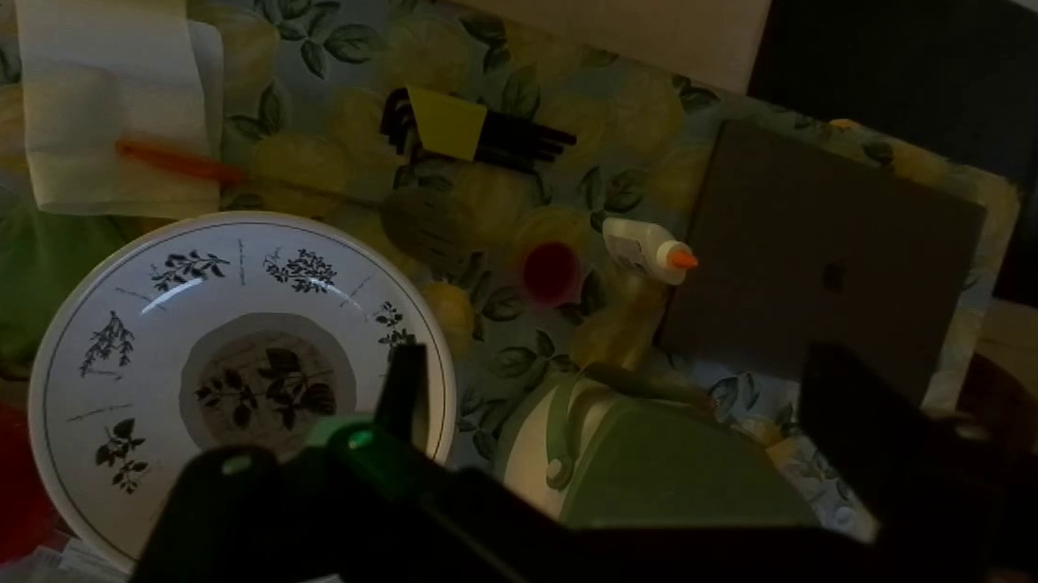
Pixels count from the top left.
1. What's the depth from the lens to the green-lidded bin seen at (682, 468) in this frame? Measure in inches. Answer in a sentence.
The z-distance from the camera to the green-lidded bin seen at (682, 468) is 20.0 in.
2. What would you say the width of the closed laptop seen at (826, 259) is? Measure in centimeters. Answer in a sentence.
From the image, the width of the closed laptop seen at (826, 259) is estimated at 25.1 cm.
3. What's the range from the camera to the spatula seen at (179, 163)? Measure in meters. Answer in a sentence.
The range from the camera to the spatula seen at (179, 163) is 0.578 m.
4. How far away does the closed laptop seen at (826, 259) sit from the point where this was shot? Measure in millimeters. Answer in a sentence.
The depth of the closed laptop seen at (826, 259) is 774 mm.
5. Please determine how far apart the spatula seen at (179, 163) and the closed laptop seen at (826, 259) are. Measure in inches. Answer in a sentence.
The direct distance between the spatula seen at (179, 163) and the closed laptop seen at (826, 259) works out to 26.2 in.
